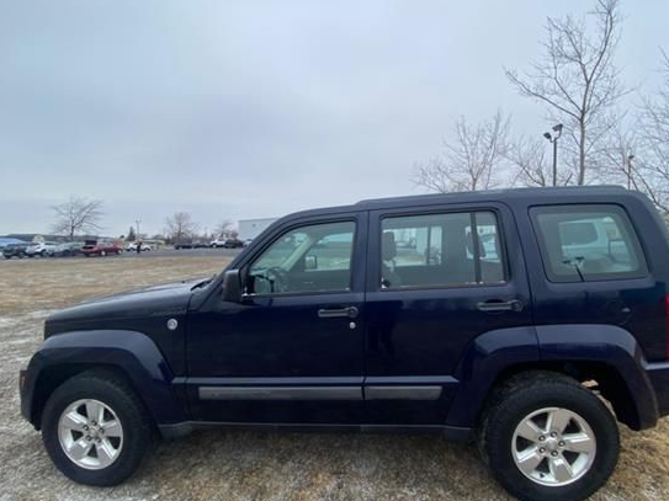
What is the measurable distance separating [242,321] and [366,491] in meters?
1.35

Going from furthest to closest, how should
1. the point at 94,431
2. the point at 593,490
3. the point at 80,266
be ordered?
the point at 80,266
the point at 94,431
the point at 593,490

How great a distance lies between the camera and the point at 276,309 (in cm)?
260

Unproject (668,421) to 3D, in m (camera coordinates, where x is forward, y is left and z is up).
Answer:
(3.13, -2.72, -1.40)

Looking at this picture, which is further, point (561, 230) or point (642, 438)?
point (642, 438)

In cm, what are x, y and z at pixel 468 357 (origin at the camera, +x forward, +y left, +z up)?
(239, -82, -66)

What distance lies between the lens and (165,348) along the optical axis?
273 centimetres

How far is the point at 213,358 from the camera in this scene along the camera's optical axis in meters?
2.67

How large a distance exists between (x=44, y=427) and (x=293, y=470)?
5.71 feet

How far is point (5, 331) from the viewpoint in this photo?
7.36m

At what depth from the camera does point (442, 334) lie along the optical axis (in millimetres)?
2423

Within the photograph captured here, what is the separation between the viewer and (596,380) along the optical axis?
254 cm

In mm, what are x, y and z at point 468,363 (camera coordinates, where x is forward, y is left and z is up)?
(2394, -824, -696)

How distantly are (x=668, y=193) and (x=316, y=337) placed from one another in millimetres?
12808

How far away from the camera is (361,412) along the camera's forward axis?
2537mm

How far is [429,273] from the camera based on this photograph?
2.58 metres

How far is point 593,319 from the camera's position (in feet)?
7.52

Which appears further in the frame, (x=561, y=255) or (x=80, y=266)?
(x=80, y=266)

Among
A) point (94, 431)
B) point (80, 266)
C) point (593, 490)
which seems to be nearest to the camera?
point (593, 490)

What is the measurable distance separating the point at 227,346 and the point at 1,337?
21.4 ft

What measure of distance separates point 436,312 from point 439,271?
0.95ft

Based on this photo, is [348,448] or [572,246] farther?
[348,448]

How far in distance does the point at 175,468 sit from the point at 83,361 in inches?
39.3
